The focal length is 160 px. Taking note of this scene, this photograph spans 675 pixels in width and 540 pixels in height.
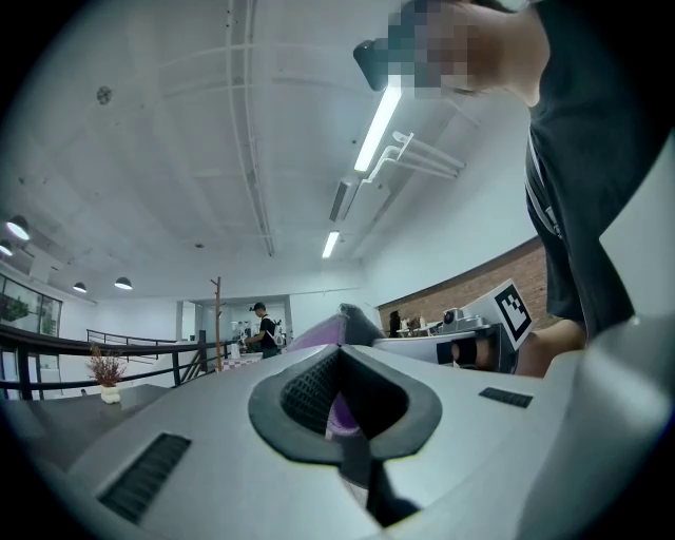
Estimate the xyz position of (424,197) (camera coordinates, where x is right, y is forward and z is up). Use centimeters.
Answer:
(167.6, 271.6, 131.9)

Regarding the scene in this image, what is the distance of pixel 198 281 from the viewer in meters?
3.754

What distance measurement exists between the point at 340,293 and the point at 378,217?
266.2 centimetres

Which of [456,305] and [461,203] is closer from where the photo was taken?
[461,203]

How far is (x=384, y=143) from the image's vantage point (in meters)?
1.883

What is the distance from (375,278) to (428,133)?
12.426 feet

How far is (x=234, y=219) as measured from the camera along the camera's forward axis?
3264 millimetres

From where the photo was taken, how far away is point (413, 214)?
3.046 m

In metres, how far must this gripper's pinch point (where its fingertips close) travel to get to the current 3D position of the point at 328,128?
2.613

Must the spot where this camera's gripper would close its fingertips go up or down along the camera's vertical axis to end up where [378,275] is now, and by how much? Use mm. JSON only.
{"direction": "down", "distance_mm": 229}

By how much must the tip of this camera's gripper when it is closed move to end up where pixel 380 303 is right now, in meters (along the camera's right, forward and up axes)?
(1.259, 4.463, -1.047)

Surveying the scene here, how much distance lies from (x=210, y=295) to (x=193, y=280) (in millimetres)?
731

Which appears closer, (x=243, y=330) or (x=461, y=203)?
(x=461, y=203)

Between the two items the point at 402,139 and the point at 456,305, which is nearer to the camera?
the point at 402,139

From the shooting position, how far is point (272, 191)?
102.52 inches

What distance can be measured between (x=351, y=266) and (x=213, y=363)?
17.524 feet

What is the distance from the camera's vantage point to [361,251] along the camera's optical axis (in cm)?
508.1

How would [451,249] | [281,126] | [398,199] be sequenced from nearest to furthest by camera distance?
[281,126] → [451,249] → [398,199]

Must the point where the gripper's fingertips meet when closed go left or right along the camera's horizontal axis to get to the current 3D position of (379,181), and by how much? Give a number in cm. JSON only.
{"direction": "right", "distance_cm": 59.7}

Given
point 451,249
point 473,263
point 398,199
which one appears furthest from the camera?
point 398,199

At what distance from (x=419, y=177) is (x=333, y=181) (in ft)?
5.092

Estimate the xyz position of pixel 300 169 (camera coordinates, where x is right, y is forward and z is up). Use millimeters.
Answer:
(-625, 2404, 1628)

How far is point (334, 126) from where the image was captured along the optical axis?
1.786m

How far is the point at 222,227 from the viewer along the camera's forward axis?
3.365 meters

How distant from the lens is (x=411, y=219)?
311.9 cm

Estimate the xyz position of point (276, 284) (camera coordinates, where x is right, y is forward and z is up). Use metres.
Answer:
(-1.782, 4.517, -0.534)

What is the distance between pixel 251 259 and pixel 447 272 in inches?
193.58
